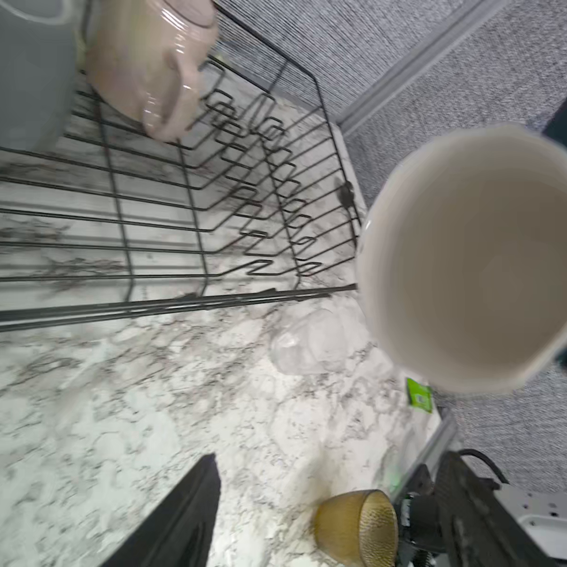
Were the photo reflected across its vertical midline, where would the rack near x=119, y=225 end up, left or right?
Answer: Right.
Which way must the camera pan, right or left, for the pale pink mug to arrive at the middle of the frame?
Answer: Left.
